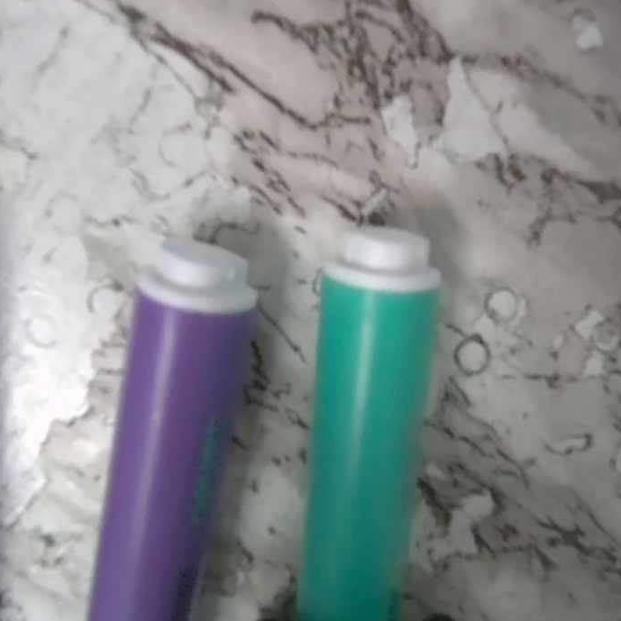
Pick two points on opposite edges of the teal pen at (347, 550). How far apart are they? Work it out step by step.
Physical size: about 1.4 cm
Edge pixels: (303, 547), (408, 555)
Apparent size = sqrt((408 - 303)^2 + (555 - 547)^2) = 105 px
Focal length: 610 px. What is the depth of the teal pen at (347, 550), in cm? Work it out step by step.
Distance = focal length * physical size / apparent size = 610 * 1.4 / 105 = 8.1 cm
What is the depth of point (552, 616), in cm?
9.9
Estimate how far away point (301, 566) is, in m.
0.086
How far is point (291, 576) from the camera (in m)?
0.096
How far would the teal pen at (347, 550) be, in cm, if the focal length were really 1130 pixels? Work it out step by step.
Distance = focal length * physical size / apparent size = 1130 * 1.4 / 105 = 15.1 cm
